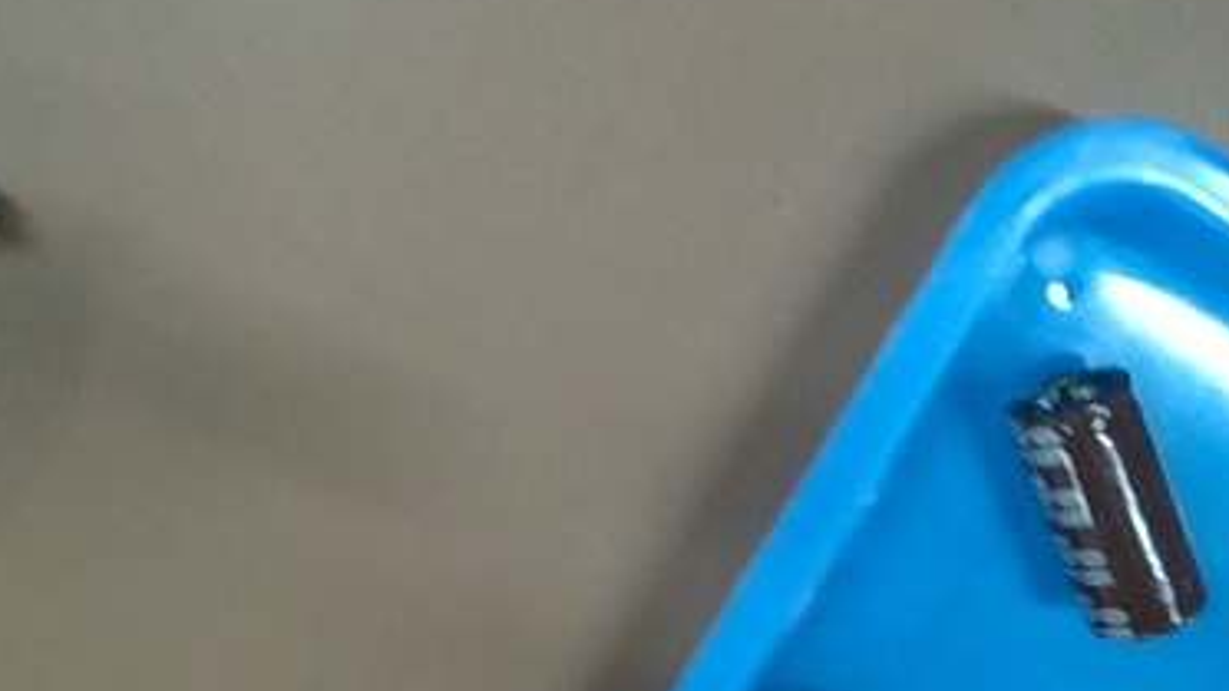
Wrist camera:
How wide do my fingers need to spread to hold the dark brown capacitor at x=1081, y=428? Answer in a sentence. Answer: I'd put it at 28 mm.
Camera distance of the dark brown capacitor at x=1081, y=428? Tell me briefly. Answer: Looks like 290 mm.
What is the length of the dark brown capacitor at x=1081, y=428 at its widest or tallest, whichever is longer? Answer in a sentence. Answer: It's about 65 mm long.
